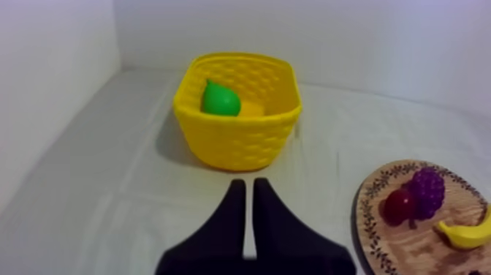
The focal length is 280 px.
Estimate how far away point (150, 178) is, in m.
0.439
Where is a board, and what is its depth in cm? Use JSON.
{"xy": [394, 240], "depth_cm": 35.7}
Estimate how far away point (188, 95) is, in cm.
47.9
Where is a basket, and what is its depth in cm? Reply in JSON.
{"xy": [241, 139], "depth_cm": 39.7}
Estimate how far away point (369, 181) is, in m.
0.446
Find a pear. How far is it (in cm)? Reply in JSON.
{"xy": [220, 99], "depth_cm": 51.9}
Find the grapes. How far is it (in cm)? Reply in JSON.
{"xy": [427, 191], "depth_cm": 37.0}
